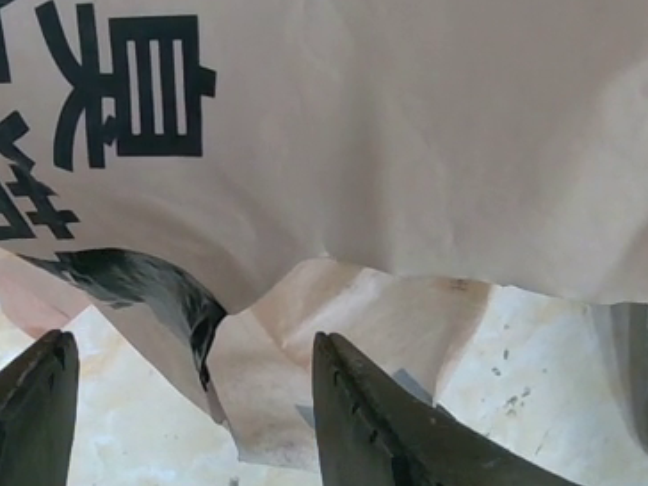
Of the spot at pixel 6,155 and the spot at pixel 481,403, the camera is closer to the spot at pixel 6,155.
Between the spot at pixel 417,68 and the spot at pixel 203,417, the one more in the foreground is the spot at pixel 417,68.
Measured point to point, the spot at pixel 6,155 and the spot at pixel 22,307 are 19.3 cm apart.
